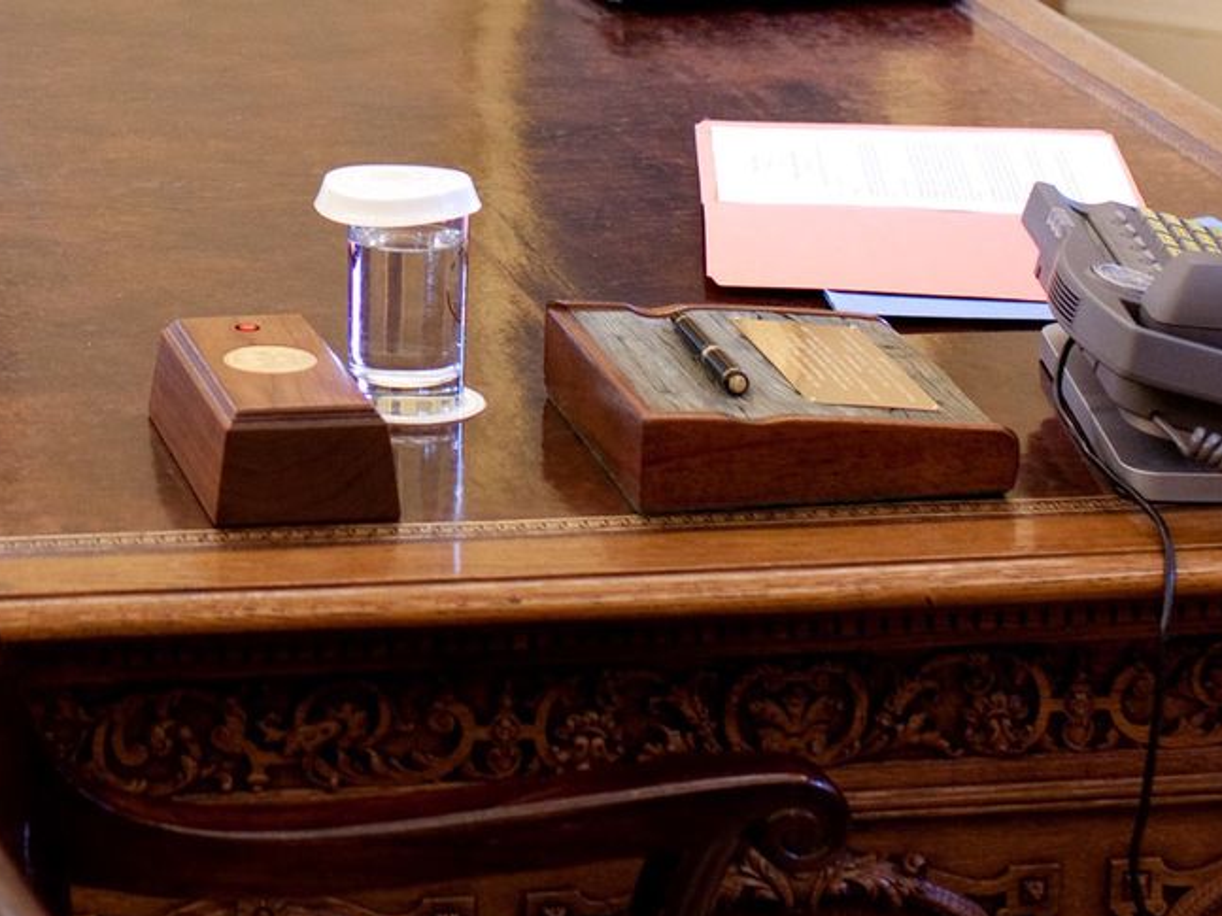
(1) From the image, estimate how long the pink folder really is.
[A] 0.28 m [B] 0.19 m [C] 0.13 m
Solution: A
(2) How far should the jaws open to grab the wooden call box?
[A] 0.11 m [B] 0.22 m
Solution: A
(3) Can I get the width of the glass of water at (x=407, y=286)?
[A] 0.14 m [B] 0.07 m
Solution: B
(4) As seen in the photo, which lies farther from the camera: the wooden call box or the white document?
[A] the wooden call box [B] the white document
Solution: B
